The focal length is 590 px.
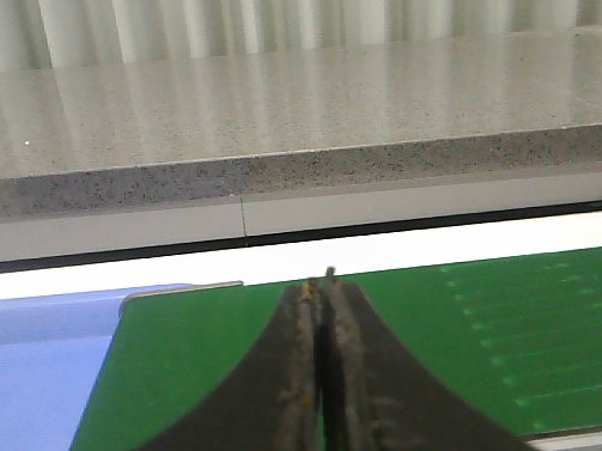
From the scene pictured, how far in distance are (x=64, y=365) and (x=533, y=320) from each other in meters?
0.317

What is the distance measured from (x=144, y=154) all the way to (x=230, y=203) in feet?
0.309

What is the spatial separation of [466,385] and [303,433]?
23.9 centimetres

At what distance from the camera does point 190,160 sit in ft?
1.782

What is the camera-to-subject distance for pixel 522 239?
0.548 m

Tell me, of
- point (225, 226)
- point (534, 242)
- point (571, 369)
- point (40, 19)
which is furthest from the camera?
point (40, 19)

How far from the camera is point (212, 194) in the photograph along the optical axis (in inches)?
22.05

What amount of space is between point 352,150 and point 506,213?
0.603 feet

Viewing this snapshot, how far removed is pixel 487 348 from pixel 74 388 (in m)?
0.272

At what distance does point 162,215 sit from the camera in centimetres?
57.1

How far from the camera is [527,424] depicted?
266mm

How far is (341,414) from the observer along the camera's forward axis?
0.087 meters

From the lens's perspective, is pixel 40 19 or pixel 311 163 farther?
pixel 40 19

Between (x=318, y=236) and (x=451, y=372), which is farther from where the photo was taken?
(x=318, y=236)

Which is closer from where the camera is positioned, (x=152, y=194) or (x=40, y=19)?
(x=152, y=194)

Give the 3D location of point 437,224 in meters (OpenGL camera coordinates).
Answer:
(0.141, 0.001, -0.606)

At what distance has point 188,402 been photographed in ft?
0.981

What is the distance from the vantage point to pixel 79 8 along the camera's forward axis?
1011 mm

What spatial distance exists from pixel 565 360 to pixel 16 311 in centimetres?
38.1

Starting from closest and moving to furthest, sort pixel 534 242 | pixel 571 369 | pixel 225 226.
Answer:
1. pixel 571 369
2. pixel 534 242
3. pixel 225 226

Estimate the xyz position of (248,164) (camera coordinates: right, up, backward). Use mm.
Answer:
(-49, 57, -547)

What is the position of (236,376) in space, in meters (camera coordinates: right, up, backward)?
(-0.009, -0.021, -0.085)

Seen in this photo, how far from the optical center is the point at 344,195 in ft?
1.901
